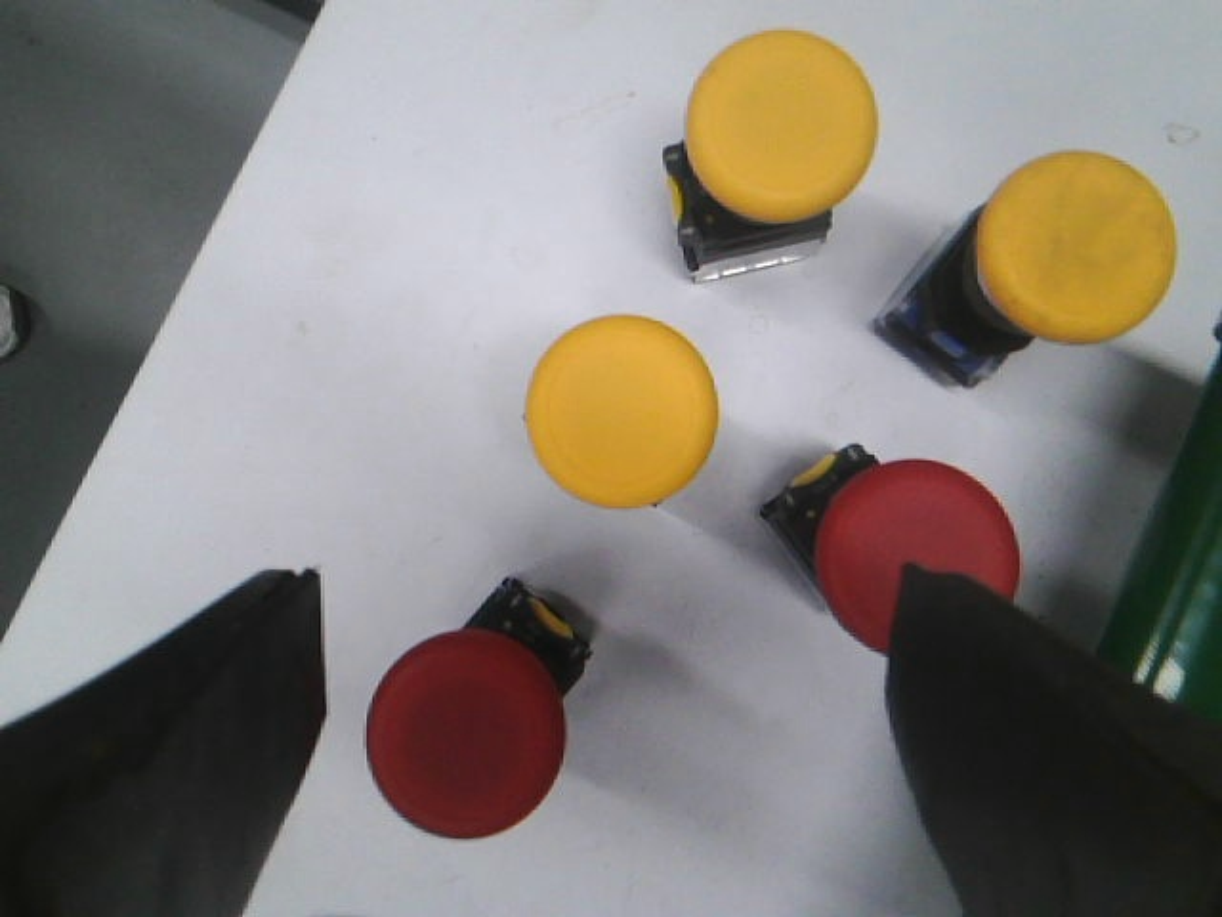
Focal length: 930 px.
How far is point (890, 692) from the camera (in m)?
0.117
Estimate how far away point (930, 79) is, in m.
0.265
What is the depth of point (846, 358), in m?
0.260
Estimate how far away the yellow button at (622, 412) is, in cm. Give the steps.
True size ≈ 3.8 cm
Opposite edges: (622, 316), (622, 507)
Size in the image = 507 − 316 = 191 px
Depth = focal length × true size ÷ size in the image = 930 × 3.8 ÷ 191 = 18.5 cm
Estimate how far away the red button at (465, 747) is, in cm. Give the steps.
True size ≈ 3.9 cm
Opposite edges: (465, 629), (465, 837)
Size in the image = 837 − 629 = 208 px
Depth = focal length × true size ÷ size in the image = 930 × 3.9 ÷ 208 = 17.4 cm
